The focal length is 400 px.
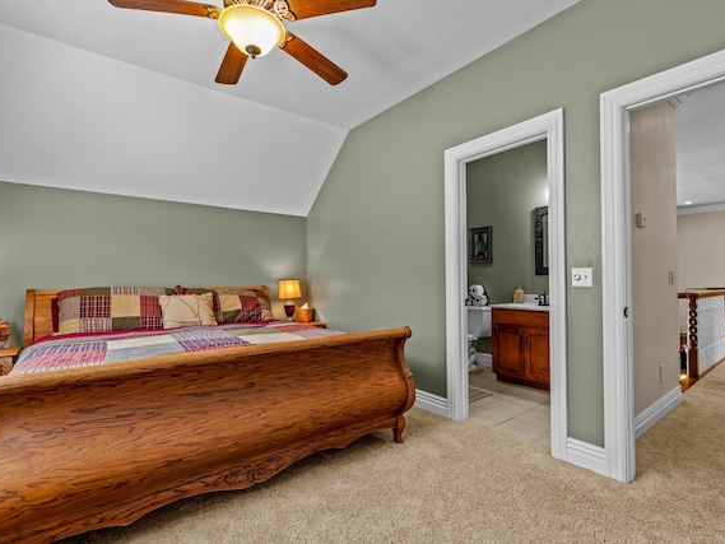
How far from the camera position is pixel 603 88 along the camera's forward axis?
82.4 inches

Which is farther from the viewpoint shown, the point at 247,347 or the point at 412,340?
the point at 412,340

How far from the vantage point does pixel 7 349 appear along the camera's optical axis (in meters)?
3.08

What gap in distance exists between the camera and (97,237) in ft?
12.1

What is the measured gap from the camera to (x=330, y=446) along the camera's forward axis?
2.20 meters

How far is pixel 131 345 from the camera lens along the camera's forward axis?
7.96 ft

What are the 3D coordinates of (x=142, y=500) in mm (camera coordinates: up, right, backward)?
(-933, -900, -1645)

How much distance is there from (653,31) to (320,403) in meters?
2.49

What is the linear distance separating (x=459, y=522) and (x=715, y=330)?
4.65 m

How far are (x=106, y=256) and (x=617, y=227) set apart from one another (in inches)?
160

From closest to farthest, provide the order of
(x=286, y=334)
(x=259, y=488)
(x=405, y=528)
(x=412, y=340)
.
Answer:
(x=405, y=528) < (x=259, y=488) < (x=286, y=334) < (x=412, y=340)

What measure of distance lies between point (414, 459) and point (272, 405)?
92 centimetres

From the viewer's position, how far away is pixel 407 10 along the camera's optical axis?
89.9 inches

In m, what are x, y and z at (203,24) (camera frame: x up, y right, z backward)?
(1.49, -0.95, -2.41)

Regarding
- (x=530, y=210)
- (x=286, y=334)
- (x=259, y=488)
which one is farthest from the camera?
(x=530, y=210)

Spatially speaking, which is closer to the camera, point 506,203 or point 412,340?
point 412,340

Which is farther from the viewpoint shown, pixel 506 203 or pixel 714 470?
pixel 506 203

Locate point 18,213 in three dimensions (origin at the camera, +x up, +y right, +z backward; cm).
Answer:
(49, -288, -339)

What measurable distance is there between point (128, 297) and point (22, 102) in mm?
1613

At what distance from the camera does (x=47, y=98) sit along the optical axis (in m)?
2.93

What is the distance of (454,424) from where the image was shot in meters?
2.83

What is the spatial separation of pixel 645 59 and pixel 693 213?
7.81m

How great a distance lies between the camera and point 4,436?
1.38 meters
